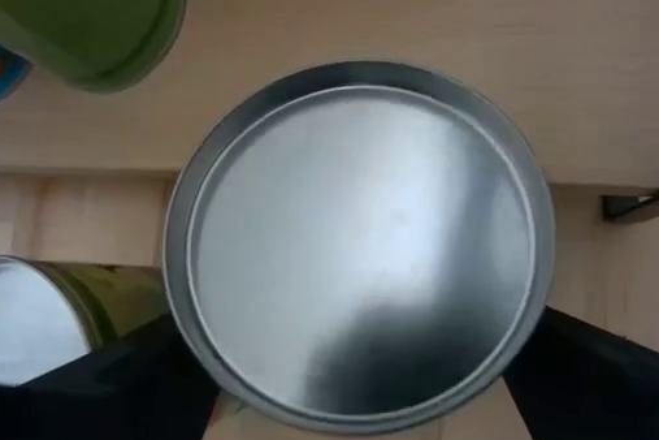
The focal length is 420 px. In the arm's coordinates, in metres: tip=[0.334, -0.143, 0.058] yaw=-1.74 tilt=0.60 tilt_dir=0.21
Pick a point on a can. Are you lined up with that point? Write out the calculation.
Can: pixel (13, 314)
Going straight down, the gripper lands at: (369, 311)
Offset right in the image ≈ -0.081 m
Offset up in the image ≈ -0.002 m
Image right, in the arm's axes = (cos(yaw), sin(yaw)) = (cos(-1.74), sin(-1.74)) = (-0.168, -0.986)
Image up, in the arm's axes = (-sin(yaw), cos(yaw)) = (0.986, -0.168)
Move = offset right × image right + offset up × image up = -0.081 × (-0.168, -0.986) + (-0.002) × (0.986, -0.168) = (0.012, 0.080) m
Goal = tip + move = (0.334, -0.143) + (0.012, 0.080) = (0.346, -0.063) m
Distance to move = √(0.012² + 0.080²) = 0.081 m
Lined up (within 0.02 m)? 0.081 ≥ 0.02, so no
